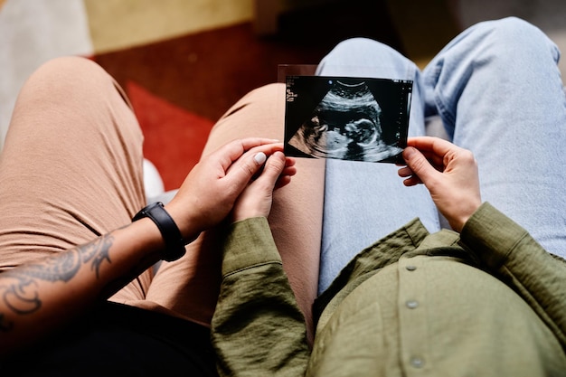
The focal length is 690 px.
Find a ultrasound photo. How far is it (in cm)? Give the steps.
Location: (346, 117)
Endpoints: (285, 116), (408, 119)
Size in pixels = √((408 - 285)² + (119 - 116)²) = 123 px
Real size ≈ 15.4 cm
Distance = focal length × real size / size in pixels = 690 × 15.4 / 123 = 86.4 cm
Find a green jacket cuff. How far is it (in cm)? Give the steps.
Location: (492, 235)
Endpoints: (470, 217), (511, 251)
Size in pixels = √((511 - 470)² + (251 - 217)²) = 53 px
Real size ≈ 6.0 cm
Distance = focal length × real size / size in pixels = 690 × 6.0 / 53 = 78.1 cm
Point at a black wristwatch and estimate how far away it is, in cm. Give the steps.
Location: (165, 230)
Endpoints: (149, 204), (182, 256)
Size in pixels = √((182 - 149)² + (256 - 204)²) = 62 px
Real size ≈ 7.1 cm
Distance = focal length × real size / size in pixels = 690 × 7.1 / 62 = 79.0 cm
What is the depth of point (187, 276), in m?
0.861
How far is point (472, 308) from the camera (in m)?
0.698
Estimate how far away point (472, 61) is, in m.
0.986
